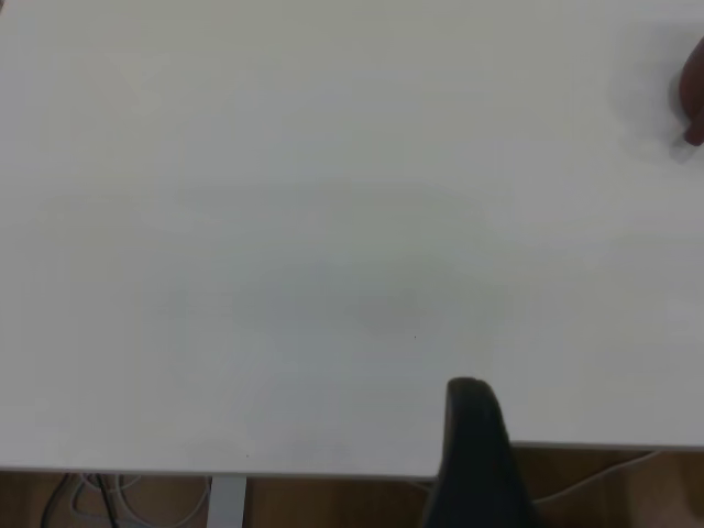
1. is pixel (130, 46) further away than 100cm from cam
No.
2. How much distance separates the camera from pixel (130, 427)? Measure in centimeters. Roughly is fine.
45
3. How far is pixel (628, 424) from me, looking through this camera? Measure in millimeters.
459
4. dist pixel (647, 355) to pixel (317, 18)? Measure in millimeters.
393
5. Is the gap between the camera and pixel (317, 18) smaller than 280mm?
No.
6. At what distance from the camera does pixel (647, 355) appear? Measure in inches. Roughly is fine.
19
